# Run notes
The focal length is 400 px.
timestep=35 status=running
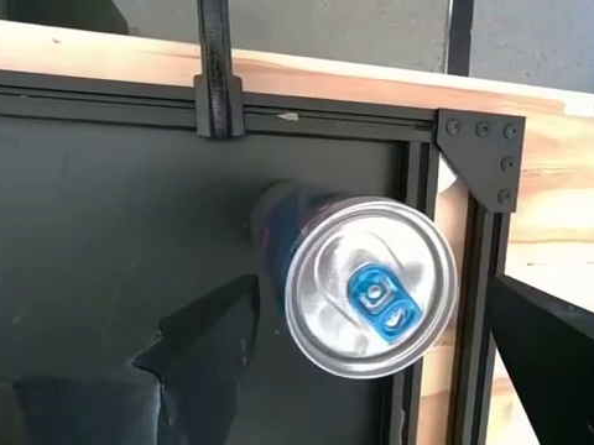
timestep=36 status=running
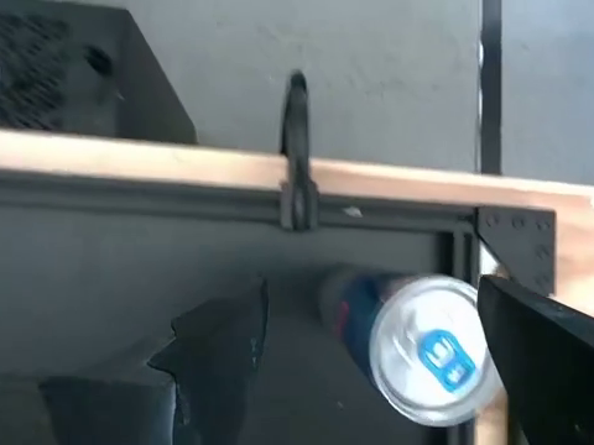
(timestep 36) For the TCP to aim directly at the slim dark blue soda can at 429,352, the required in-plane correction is 23 mm right and 37 mm down.
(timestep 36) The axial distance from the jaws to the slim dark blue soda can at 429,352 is 20 mm.
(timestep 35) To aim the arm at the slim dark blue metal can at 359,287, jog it 4 mm left and 2 mm up.
